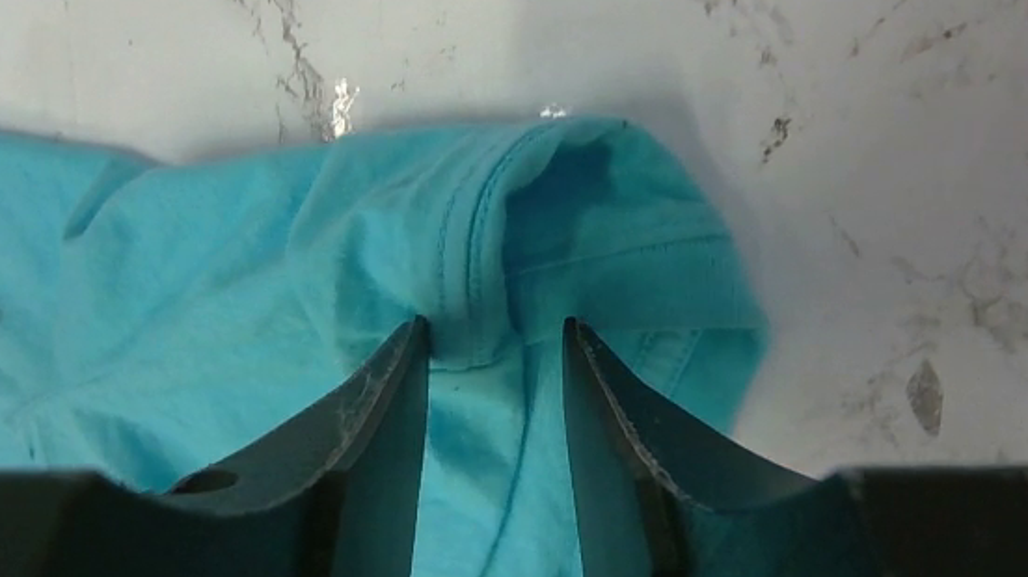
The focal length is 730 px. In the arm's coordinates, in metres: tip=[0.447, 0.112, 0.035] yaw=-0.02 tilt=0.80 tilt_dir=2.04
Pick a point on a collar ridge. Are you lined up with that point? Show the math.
Collar ridge: pixel (472, 298)
Going straight down, the gripper lands at: (501, 338)
Error right in the picture ≈ -0.005 m
Error up in the picture ≈ 0.009 m
Picture right, in the arm's axes = (cos(yaw), sin(yaw)) = (cos(-0.02), sin(-0.02)) = (1.000, -0.020)
Picture up, in the arm's axes = (-sin(yaw), cos(yaw)) = (0.020, 1.000)
Move = error right · picture right + error up · picture up = -0.005 · (1.000, -0.020) + 0.009 · (0.020, 1.000) = (-0.005, 0.009) m
Goal = tip + move = (0.447, 0.112) + (-0.005, 0.009) = (0.442, 0.121) m
Length of the move = √((-0.005)² + 0.009²) = 0.010 m
Lined up (within 0.02 m)? 0.010 < 0.02, so yes
